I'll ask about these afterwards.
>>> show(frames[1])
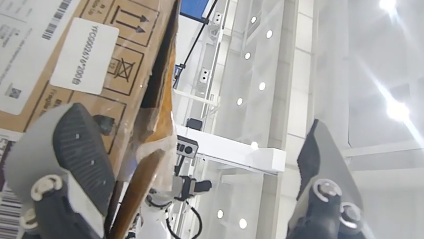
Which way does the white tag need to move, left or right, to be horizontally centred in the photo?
Right.
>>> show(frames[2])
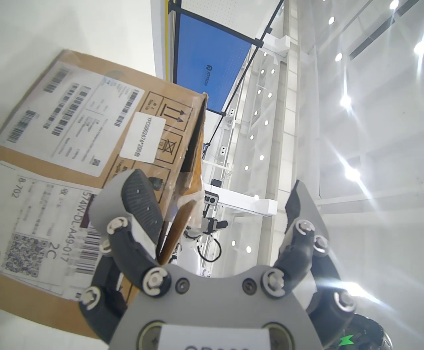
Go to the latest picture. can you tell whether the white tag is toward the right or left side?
Left.
